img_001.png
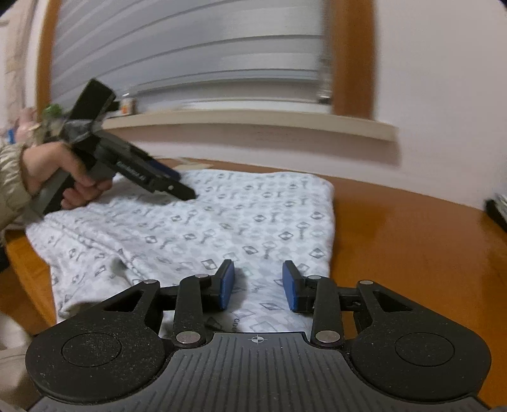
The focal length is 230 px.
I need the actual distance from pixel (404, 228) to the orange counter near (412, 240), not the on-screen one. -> 1.1 inches
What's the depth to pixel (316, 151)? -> 16.5 inches
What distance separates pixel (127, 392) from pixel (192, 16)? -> 27.3 inches
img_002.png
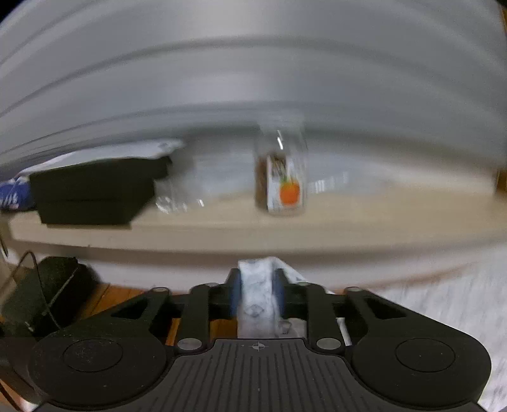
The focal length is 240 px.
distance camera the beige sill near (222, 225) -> 7.9 inches
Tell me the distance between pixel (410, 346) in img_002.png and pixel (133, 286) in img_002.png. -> 12.2 inches
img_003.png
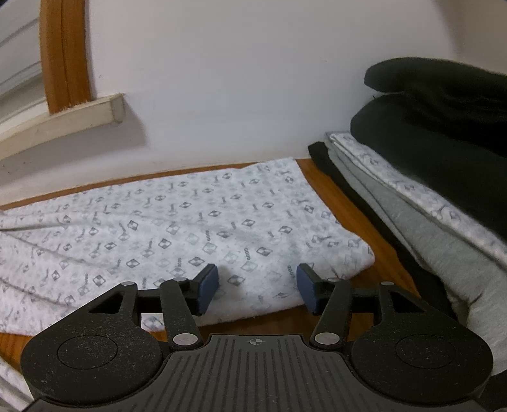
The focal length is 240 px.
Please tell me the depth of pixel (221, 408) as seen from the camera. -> 1.4 inches
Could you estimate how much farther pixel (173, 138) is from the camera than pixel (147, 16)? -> 3.7 inches
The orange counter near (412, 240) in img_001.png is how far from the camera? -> 8.8 inches
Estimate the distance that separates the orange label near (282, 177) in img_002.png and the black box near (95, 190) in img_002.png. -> 6.7 inches
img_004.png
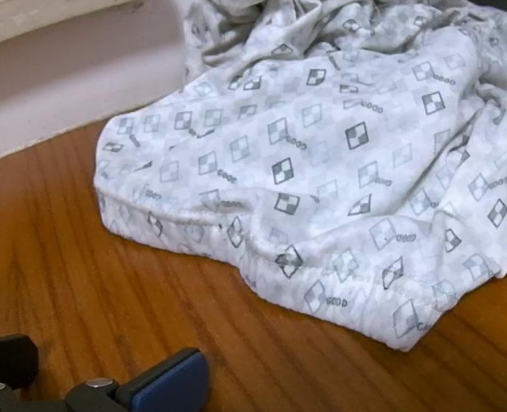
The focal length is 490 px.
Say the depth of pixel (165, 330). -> 7.2 inches
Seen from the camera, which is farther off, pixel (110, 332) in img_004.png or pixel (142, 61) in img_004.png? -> pixel (142, 61) in img_004.png
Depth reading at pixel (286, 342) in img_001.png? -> 2.2 inches
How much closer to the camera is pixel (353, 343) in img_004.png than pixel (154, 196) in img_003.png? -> 1.9 inches
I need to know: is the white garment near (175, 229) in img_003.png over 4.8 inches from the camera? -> yes
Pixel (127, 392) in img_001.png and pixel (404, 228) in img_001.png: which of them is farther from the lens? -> pixel (404, 228) in img_001.png
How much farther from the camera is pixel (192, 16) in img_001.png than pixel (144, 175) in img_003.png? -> 6.0 inches
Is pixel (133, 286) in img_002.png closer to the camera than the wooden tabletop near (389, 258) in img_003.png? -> no
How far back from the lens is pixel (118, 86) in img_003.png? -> 8.9 inches
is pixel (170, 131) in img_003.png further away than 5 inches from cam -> yes
